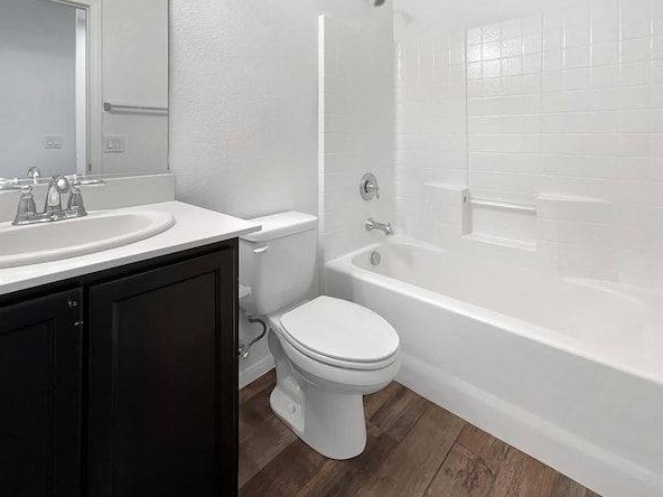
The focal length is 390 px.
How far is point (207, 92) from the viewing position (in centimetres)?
157

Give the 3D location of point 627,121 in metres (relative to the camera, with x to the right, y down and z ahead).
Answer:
(1.33, -0.57, 1.79)

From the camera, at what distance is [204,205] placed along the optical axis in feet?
5.32

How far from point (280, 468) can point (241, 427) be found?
0.97ft

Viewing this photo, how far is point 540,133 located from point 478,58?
1.81 ft

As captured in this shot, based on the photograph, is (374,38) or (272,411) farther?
(374,38)

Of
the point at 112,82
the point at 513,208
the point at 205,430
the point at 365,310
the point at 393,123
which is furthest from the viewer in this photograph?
the point at 393,123

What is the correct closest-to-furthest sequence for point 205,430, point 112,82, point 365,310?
point 205,430, point 112,82, point 365,310

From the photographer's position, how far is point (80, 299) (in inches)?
30.9

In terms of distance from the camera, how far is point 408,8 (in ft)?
8.06

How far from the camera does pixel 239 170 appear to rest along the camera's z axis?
67.9 inches

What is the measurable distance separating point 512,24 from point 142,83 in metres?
1.83

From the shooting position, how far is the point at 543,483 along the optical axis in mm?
1372

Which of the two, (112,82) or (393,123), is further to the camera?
(393,123)

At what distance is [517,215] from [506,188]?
0.53 feet

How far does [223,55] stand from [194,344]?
1192 mm

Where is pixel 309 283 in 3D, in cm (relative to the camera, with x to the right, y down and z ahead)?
(-10, 16, 178)

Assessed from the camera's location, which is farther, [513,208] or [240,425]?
[513,208]

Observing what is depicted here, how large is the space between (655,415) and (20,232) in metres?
1.89

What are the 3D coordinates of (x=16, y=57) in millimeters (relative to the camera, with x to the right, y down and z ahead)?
(-916, -554, 1139)

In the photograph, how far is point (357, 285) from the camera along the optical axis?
78.8 inches

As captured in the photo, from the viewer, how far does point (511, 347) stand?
4.90ft

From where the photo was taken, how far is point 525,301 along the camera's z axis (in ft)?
6.88
